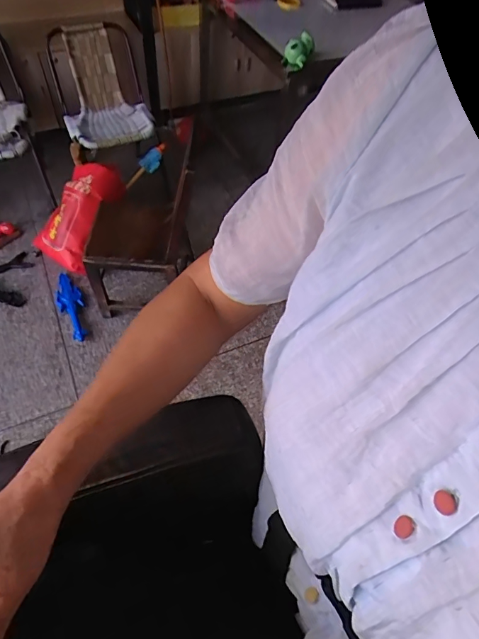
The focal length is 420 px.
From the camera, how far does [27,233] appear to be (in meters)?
1.760

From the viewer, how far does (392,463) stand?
209 millimetres

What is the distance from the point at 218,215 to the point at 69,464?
185.5 centimetres

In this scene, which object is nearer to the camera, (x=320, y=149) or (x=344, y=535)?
(x=344, y=535)

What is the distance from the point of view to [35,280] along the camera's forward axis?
166.7cm

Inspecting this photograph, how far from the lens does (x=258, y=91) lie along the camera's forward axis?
7.742 feet

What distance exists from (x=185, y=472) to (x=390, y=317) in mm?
287

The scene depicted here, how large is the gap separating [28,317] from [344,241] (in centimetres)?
156.0

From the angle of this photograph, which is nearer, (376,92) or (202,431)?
(376,92)

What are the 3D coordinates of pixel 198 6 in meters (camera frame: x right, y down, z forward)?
(-0.197, -1.513, 2.021)

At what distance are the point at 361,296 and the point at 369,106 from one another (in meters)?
0.102

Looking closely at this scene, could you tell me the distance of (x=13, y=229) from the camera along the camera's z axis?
1828 millimetres

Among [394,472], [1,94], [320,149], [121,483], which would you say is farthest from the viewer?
[1,94]

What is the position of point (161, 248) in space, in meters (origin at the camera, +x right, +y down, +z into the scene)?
(-0.263, -0.239, 1.407)

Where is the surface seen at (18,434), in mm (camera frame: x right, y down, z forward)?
(-679, 354, 1288)

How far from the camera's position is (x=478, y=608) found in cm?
17.9

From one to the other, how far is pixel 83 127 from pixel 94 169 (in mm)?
413

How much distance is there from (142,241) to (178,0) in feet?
4.652

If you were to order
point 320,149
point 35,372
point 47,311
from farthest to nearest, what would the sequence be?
point 47,311 → point 35,372 → point 320,149

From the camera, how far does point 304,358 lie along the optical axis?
0.259m

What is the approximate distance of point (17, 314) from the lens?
5.112ft

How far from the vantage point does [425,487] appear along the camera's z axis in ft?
0.657

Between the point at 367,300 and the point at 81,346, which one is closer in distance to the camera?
the point at 367,300
